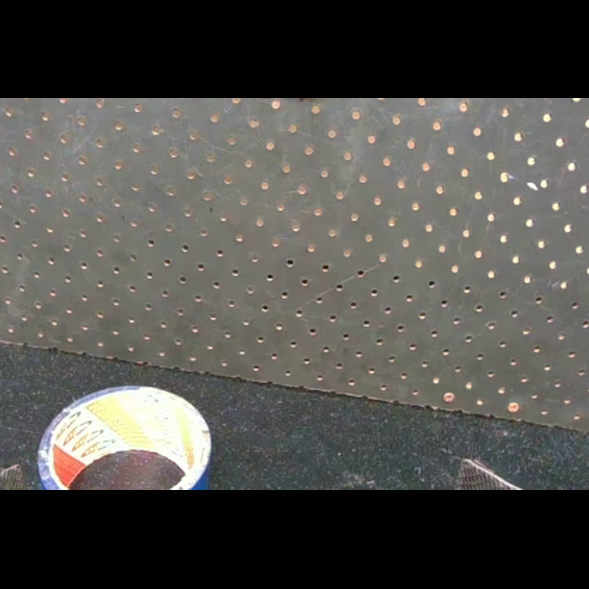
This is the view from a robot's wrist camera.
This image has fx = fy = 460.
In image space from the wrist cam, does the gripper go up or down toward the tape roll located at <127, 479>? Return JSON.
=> {"answer": "down"}
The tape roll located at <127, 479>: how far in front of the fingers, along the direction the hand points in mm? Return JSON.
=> {"answer_mm": 129}
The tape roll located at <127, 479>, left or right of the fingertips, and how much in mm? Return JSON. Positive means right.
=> {"right_mm": -72}
